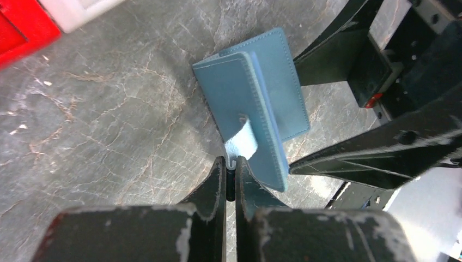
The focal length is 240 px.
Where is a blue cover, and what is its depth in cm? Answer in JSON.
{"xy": [268, 45], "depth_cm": 18.6}
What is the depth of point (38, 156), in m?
0.155
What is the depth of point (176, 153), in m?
0.203
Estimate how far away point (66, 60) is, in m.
0.156
